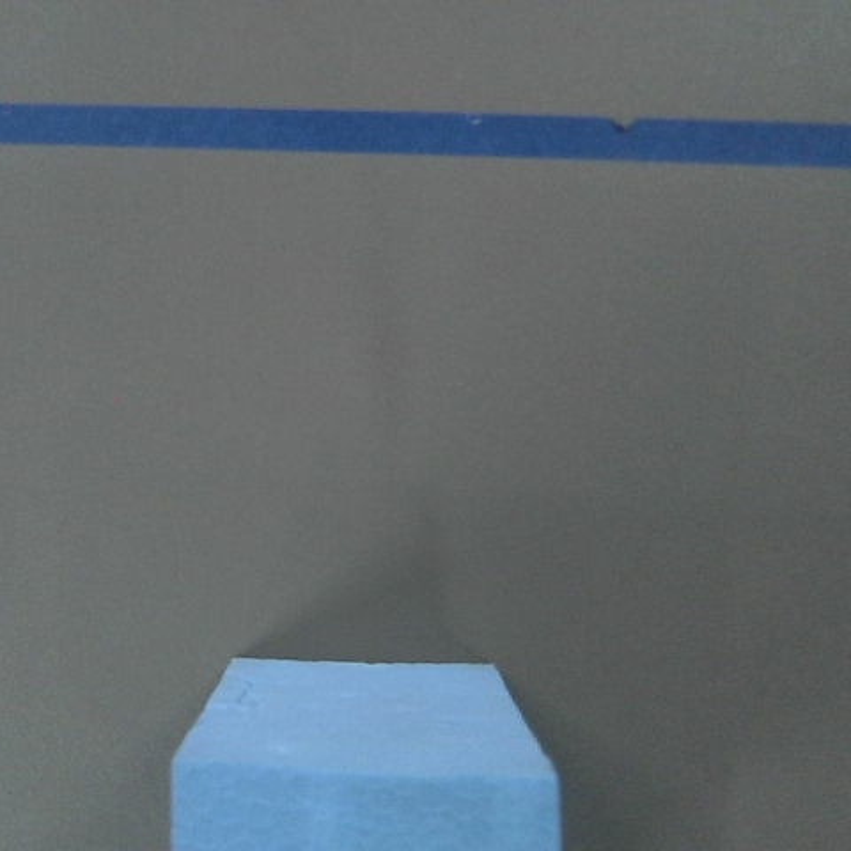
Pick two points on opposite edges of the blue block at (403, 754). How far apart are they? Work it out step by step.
True size ≈ 5.6 cm
Opposite edges: (178, 754), (543, 754)
Size in pixels = 543 - 178 = 365 px
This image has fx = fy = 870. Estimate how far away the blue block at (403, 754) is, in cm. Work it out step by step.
Depth = focal length · true size / size in pixels = 870 · 5.6 / 365 = 13.3 cm
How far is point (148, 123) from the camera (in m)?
0.19
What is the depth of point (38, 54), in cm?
19.4
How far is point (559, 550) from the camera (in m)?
0.18
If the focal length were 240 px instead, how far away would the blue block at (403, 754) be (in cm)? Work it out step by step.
Depth = focal length · true size / size in pixels = 240 · 5.6 / 365 = 3.7 cm
